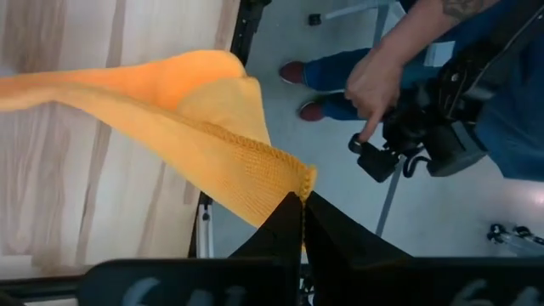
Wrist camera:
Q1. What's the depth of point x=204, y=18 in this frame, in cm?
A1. approximately 36.6 centimetres

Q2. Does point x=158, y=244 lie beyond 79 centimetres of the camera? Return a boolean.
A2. false

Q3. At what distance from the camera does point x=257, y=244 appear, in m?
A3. approximately 0.064 metres

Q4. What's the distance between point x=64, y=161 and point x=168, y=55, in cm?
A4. approximately 18.3 centimetres

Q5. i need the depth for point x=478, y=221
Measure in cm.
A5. approximately 281.1 centimetres

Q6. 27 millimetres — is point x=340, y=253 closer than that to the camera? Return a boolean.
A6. false

